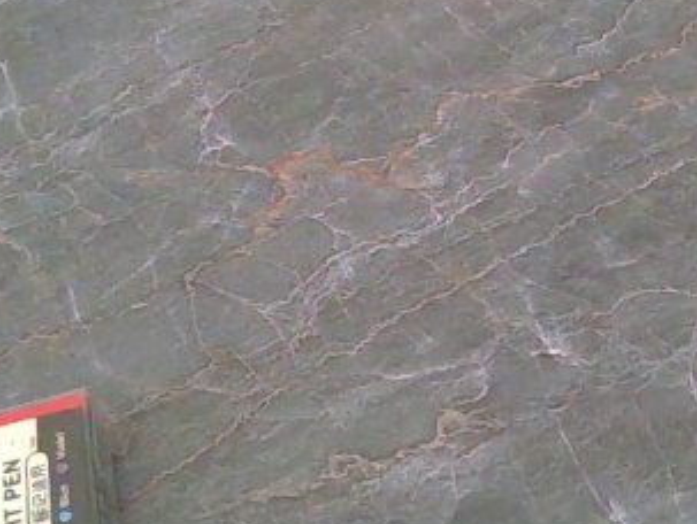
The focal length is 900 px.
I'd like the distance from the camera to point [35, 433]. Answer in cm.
16.6 centimetres

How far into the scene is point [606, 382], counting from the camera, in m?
0.183 metres

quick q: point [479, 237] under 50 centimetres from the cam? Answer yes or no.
Yes

